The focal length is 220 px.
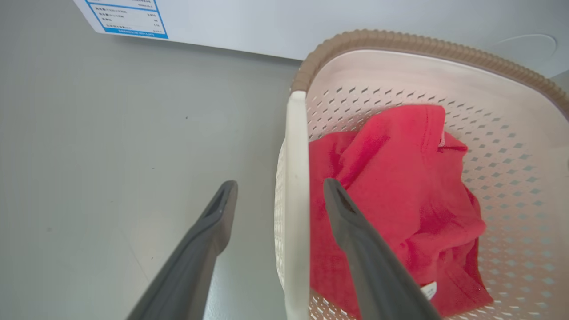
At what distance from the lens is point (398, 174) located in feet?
0.57

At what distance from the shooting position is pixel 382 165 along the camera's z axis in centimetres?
17.8

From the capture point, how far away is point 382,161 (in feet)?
0.59

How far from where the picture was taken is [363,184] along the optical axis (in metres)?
0.18
